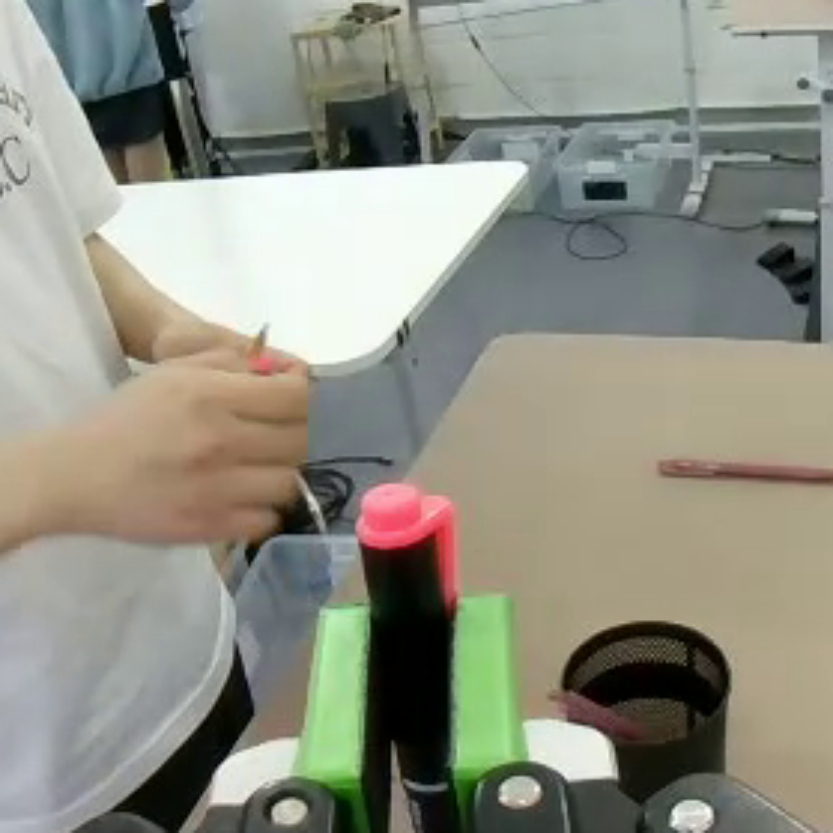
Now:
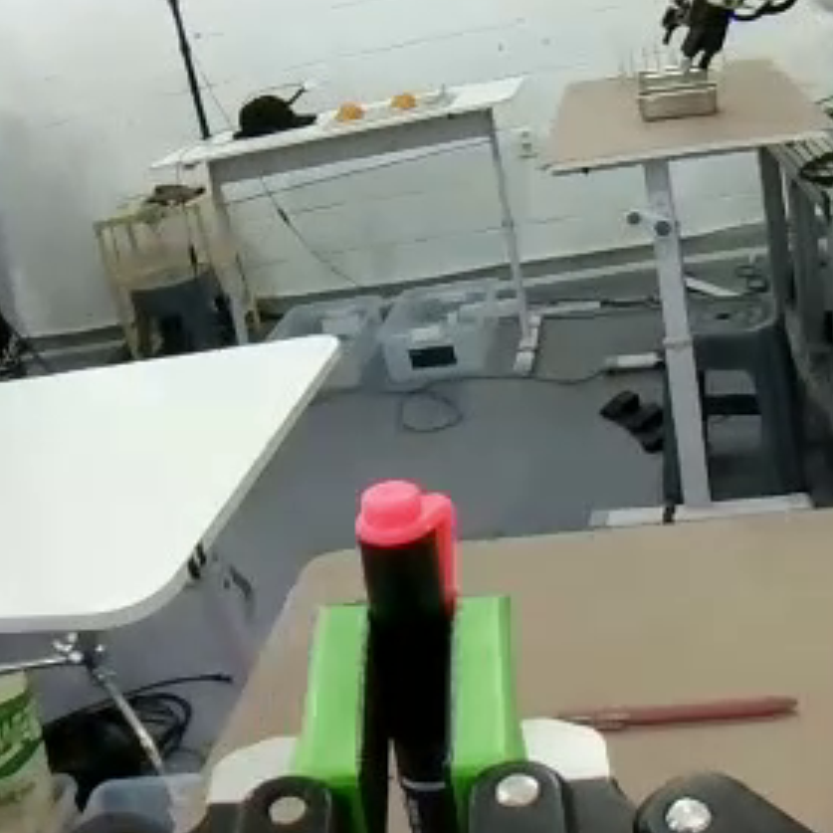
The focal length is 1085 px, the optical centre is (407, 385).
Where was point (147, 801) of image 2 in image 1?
[310, 560]
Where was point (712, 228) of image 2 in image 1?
out of view
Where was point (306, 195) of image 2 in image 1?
[498, 25]
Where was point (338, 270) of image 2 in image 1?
[523, 98]
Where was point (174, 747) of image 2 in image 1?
[336, 516]
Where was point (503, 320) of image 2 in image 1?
[676, 163]
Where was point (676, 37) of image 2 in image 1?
out of view
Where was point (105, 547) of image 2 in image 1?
[329, 315]
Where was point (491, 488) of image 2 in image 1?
[648, 316]
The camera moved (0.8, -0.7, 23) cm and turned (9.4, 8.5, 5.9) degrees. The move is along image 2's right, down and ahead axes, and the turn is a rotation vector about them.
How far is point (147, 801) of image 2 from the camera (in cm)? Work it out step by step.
Match in image 1: (310, 560)
Lens distortion: too large to triangulate
Depth ≈ 168.3 cm
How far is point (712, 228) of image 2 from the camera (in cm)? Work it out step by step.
Match in image 1: out of view, so can't triangulate
Depth ≈ 423.6 cm
